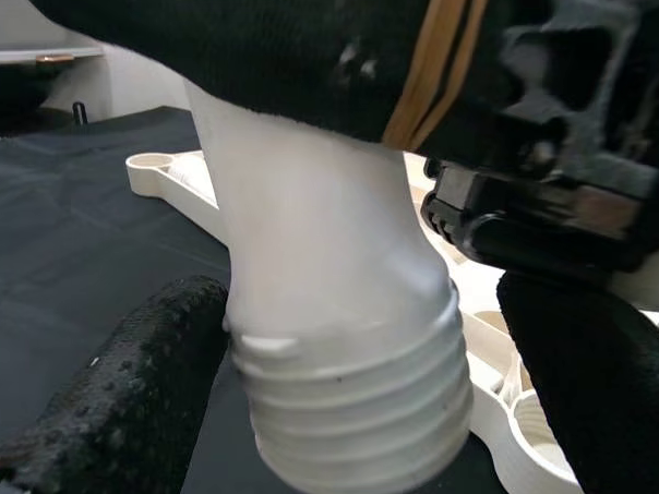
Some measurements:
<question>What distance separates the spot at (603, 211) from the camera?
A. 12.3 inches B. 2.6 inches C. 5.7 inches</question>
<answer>B</answer>
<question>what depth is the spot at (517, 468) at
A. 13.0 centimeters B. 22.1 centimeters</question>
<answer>B</answer>
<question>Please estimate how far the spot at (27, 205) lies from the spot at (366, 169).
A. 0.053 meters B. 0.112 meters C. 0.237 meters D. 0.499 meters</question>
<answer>D</answer>
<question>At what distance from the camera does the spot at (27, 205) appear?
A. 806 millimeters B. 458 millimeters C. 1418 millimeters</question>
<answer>B</answer>
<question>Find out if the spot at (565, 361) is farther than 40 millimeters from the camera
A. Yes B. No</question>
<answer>A</answer>
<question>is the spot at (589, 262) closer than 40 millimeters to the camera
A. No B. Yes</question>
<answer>A</answer>
